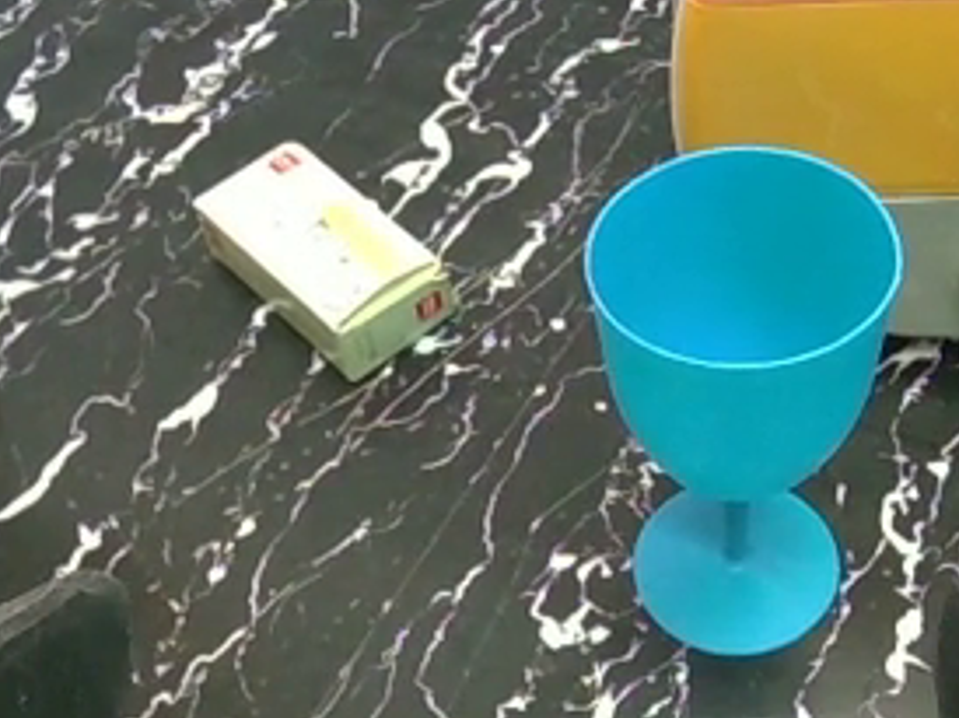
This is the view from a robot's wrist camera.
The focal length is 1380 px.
- Suppose a fan blew on the blue goblet from the side that faces away from the centre of the picture. Which way would it get pushed, right or left?
- Left.
- Would cropping away the left half of this picture keep the blue goblet in view?
- Yes.
